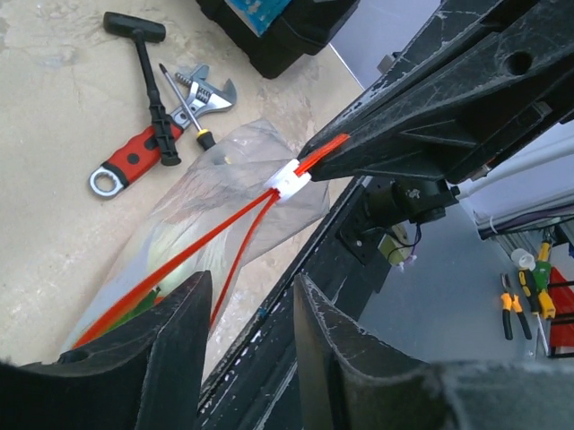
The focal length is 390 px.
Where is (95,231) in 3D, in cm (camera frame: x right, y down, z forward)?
(-19.0, 1.6, 37.4)

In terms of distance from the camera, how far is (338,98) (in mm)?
713

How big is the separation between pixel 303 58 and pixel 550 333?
821mm

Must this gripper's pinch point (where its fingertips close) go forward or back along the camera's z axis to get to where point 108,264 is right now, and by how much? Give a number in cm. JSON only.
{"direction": "forward", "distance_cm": 22.4}

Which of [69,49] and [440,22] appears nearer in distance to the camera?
[440,22]

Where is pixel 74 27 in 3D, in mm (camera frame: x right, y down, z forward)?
(-244, -216, 432)

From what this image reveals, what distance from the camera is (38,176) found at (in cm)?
35.7

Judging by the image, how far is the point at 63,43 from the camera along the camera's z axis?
1.366 feet

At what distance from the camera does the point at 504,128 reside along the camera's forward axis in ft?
0.549

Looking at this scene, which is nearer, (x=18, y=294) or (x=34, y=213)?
(x=18, y=294)

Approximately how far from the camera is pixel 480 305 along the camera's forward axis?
29.90 inches

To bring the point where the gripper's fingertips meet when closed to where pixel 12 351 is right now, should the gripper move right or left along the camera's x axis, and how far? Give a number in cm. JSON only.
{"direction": "left", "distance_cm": 21.1}

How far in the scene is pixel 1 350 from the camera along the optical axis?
29.9 cm

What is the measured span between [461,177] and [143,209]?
0.328 meters

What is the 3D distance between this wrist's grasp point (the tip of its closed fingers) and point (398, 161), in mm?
85

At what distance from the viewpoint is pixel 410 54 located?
0.478ft

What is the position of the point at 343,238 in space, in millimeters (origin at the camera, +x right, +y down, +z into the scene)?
(82, 35, 577)

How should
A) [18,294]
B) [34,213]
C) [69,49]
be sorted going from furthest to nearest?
[69,49], [34,213], [18,294]

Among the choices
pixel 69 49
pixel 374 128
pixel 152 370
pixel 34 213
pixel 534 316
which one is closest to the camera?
pixel 152 370

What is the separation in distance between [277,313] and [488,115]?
36.0 centimetres

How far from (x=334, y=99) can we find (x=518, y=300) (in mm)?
586

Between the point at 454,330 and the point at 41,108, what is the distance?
0.690 meters

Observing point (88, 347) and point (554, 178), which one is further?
point (554, 178)

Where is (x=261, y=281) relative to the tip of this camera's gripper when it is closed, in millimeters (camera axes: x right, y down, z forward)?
(-19, 57, 329)

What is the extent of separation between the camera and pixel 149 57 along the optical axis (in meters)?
0.481

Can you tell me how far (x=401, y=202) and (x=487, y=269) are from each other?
0.382m

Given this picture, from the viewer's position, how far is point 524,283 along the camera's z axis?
0.882 metres
